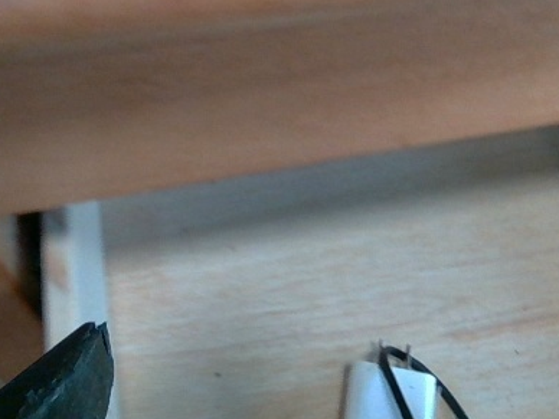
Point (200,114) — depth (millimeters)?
164 millimeters.
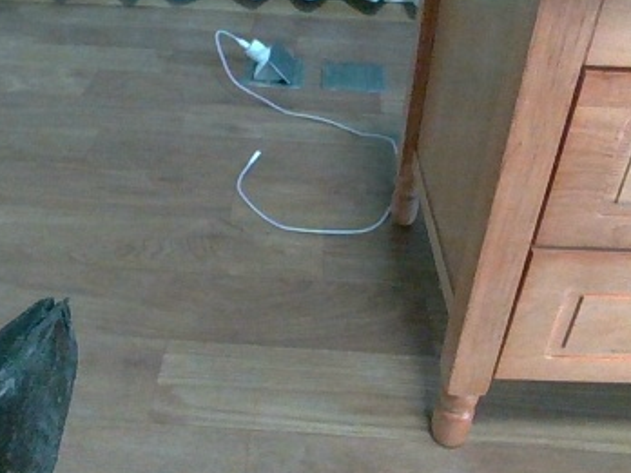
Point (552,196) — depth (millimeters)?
525 millimeters.
